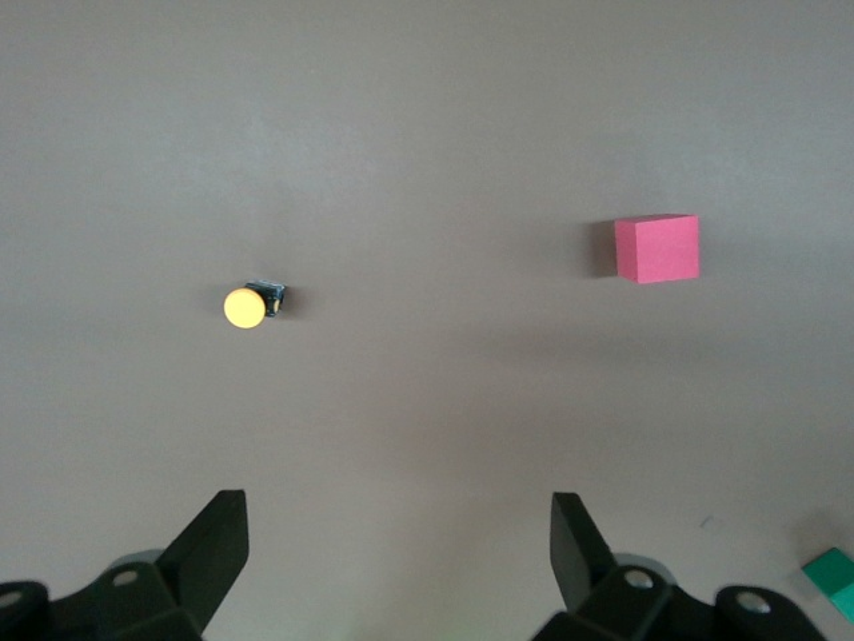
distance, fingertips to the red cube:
418 millimeters.
